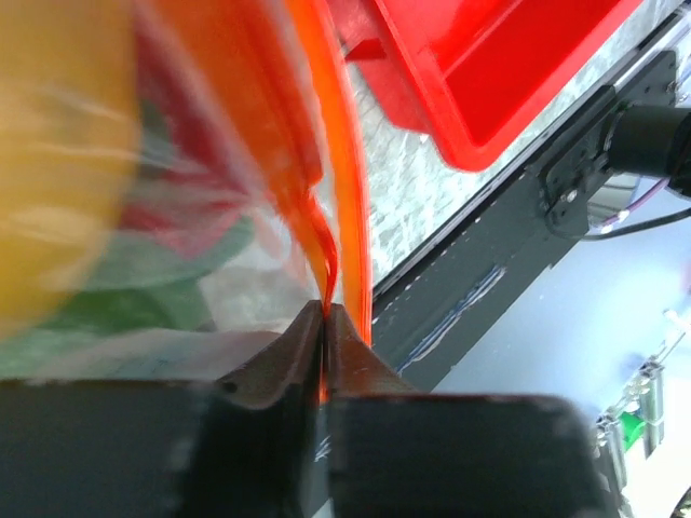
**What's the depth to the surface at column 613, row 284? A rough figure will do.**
Close to 0.53 m.

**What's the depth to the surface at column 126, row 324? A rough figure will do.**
Close to 0.23 m.

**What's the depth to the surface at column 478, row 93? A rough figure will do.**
Close to 0.25 m.

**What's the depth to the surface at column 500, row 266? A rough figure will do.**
Close to 0.39 m.

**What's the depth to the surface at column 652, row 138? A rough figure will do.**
Close to 0.36 m.

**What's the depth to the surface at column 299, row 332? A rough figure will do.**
Close to 0.11 m.

